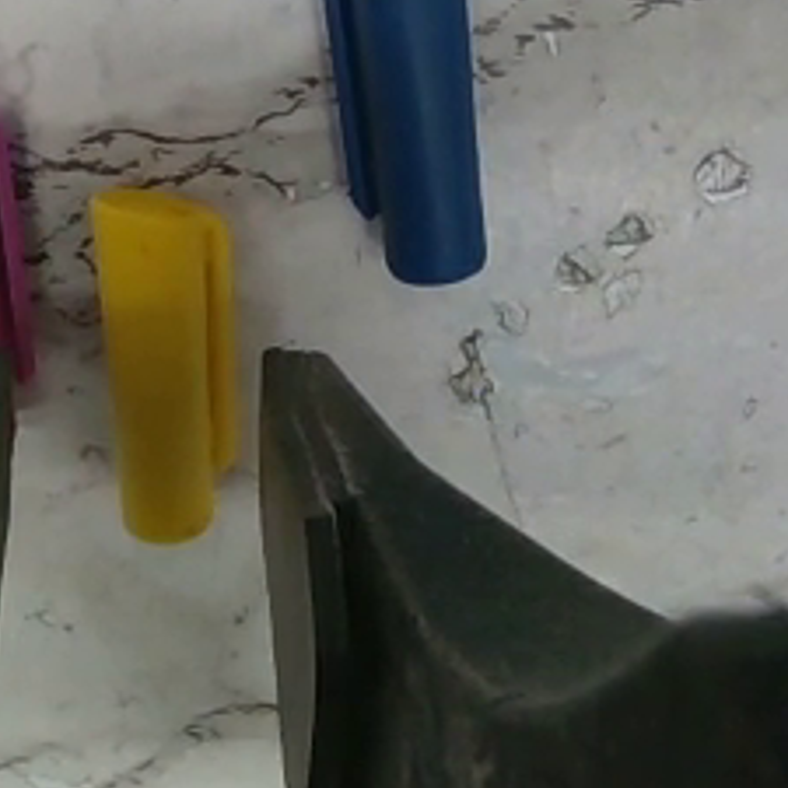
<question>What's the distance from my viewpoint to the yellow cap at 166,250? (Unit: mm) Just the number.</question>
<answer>149</answer>
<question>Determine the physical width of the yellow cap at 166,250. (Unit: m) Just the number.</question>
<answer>0.014</answer>
